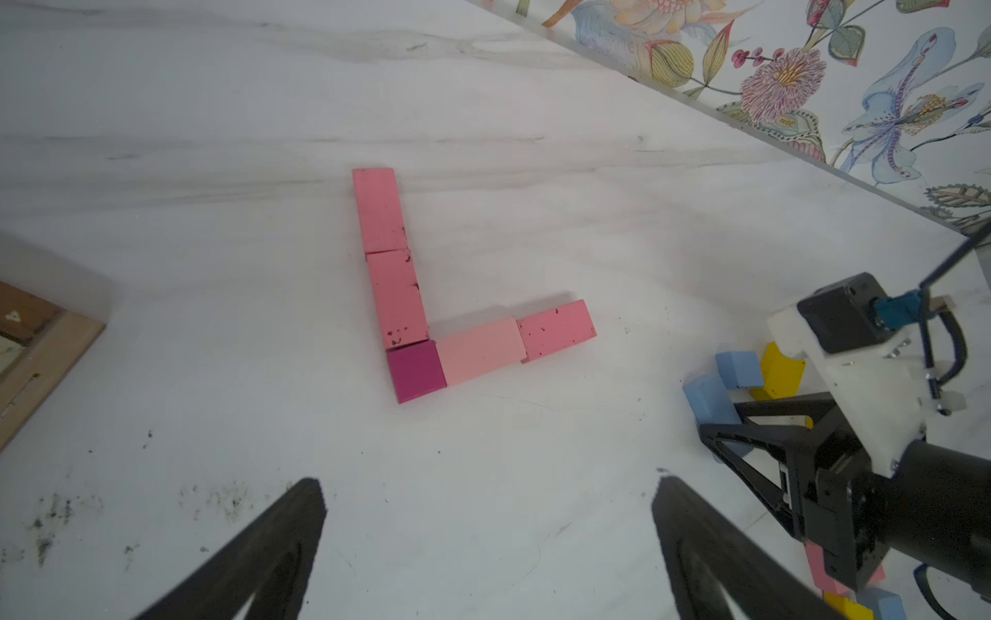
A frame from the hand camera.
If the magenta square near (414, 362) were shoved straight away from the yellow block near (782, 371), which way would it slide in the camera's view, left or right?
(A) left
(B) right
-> (A) left
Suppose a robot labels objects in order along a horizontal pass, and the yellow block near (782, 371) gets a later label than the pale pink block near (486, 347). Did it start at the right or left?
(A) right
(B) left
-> (B) left
